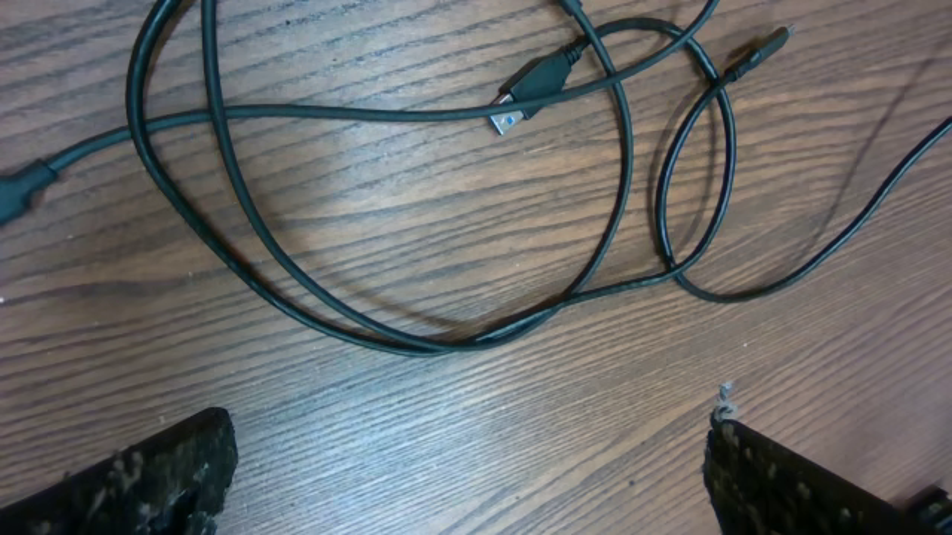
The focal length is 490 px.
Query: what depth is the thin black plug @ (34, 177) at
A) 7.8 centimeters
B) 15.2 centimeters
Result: B
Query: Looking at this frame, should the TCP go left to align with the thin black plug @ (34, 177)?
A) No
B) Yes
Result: B
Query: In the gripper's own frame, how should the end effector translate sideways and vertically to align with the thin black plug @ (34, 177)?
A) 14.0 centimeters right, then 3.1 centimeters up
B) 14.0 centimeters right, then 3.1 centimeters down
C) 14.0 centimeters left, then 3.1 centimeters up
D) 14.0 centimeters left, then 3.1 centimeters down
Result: C
